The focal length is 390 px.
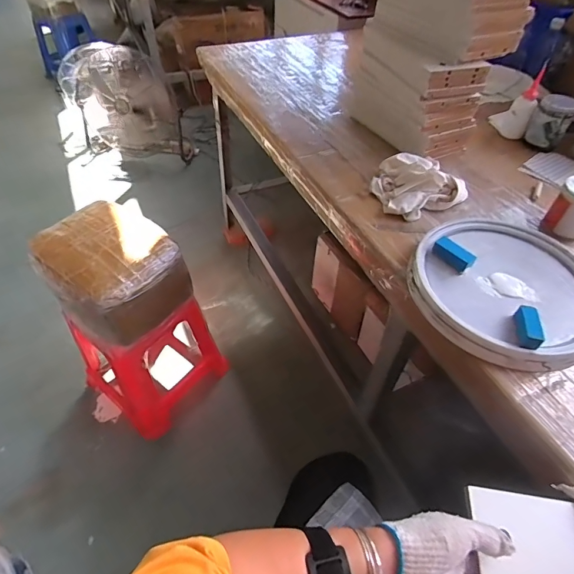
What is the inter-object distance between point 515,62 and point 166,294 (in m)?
1.484

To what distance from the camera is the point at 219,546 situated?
1.040 ft

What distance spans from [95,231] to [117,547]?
87.5cm

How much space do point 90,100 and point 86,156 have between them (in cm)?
34.3

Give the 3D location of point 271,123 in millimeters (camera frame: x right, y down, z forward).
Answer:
(-43, -451, 1068)

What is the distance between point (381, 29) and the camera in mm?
994

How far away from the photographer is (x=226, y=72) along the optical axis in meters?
1.274

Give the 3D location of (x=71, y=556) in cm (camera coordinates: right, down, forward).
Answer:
(-58.8, 73.6, 105.8)

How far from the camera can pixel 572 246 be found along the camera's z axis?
78.7cm

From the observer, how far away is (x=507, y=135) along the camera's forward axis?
3.621ft

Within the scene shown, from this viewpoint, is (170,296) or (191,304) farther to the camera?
(191,304)

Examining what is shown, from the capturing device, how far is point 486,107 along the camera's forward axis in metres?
1.291

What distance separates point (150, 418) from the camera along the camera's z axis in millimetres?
1171

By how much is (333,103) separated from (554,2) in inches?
36.23

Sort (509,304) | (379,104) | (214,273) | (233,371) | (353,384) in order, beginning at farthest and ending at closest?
(214,273) → (233,371) → (353,384) → (379,104) → (509,304)

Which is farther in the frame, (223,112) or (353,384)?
(223,112)

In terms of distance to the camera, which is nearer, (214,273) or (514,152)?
(514,152)

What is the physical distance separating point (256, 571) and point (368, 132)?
1.063m

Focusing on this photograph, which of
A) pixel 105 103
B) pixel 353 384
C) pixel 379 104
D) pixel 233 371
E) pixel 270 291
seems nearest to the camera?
pixel 379 104

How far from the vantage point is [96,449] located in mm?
1254

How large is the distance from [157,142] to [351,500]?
2.388m

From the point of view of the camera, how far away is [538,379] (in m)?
0.559

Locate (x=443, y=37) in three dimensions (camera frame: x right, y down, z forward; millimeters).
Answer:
(330, -527, 821)
